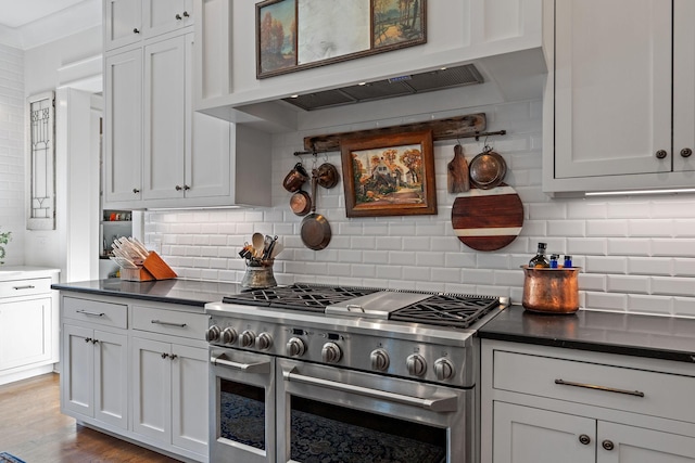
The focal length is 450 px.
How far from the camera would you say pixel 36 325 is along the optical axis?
155 inches

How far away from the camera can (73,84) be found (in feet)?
13.3

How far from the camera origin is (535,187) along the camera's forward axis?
212 centimetres

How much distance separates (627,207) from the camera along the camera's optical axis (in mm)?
1949

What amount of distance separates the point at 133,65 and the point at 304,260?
1.76 m

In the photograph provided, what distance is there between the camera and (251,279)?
263cm

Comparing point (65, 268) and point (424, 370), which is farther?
point (65, 268)

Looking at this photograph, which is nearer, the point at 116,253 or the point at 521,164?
the point at 521,164

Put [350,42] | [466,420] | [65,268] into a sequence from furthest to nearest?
[65,268]
[350,42]
[466,420]

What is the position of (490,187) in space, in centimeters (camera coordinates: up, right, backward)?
(22, 69, -220)

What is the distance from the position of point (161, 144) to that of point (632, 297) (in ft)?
9.01

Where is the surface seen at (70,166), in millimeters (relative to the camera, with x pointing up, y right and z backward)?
(588, -2505, -4105)

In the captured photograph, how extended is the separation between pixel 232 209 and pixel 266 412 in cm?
145

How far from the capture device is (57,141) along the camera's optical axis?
416 cm

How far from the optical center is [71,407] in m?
2.93

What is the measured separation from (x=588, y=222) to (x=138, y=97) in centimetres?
279

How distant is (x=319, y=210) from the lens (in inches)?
107

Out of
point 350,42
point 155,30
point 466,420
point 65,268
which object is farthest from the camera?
point 65,268

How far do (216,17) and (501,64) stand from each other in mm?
1541

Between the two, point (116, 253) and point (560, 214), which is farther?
point (116, 253)

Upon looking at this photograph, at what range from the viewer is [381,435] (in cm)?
173

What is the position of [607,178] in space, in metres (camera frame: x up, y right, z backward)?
(0.20, 0.97, -1.69)

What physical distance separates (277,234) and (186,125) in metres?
0.88
